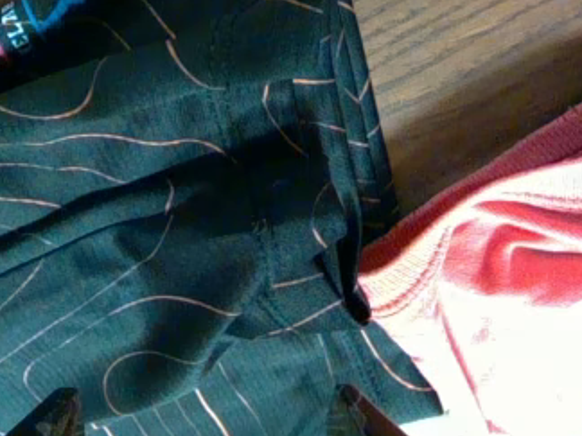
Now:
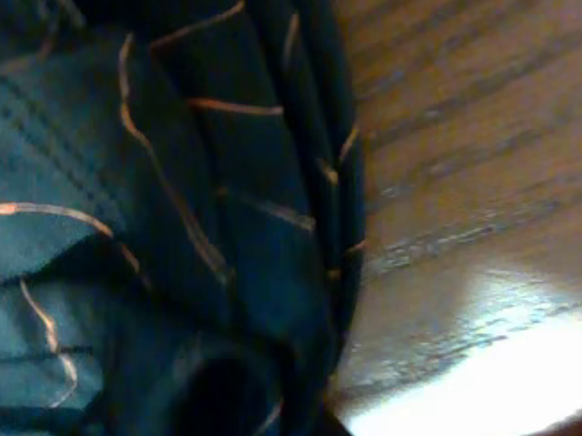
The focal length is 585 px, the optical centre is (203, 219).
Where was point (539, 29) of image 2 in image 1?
[433, 47]
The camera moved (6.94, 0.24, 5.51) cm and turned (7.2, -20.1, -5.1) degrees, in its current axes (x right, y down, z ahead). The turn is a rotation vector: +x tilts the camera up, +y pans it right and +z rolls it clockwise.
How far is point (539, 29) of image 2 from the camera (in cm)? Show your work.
In image 1: (433, 47)
Lens distortion: small
Corrected for the turn = (433, 47) rotated by (-7.2, 20.1, 5.1) degrees = (724, 129)
Parallax in x = 724 − 539 = 185 px
Pixels from centre = 724 − 203 = 521 px
Depth = (focal length × move right − pixels from centre × move ahead) / parallax = (585 × 6.94 − 521 × 5.51) / 185 = (4059.9 − 2870.71) / 185 = 1189.19 / 185 = 6.4 cm
